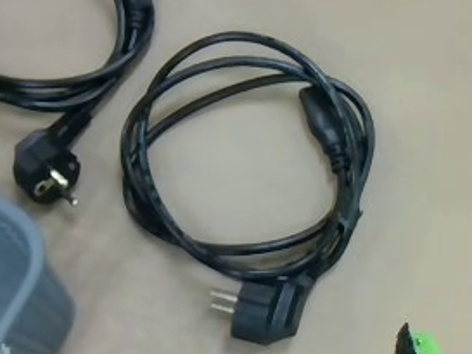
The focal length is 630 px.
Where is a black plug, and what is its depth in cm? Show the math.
Position in the image: (265, 309)
Endpoints: (262, 282), (269, 342)
Size in the image = √((269 - 262)² + (342 - 282)²) = 60 px
Real size ≈ 3.3 cm
Distance = focal length · real size / size in the image = 630 · 3.3 / 60 = 34.6 cm
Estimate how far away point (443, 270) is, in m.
0.38
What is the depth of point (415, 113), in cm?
41.3
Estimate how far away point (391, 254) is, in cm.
38.2
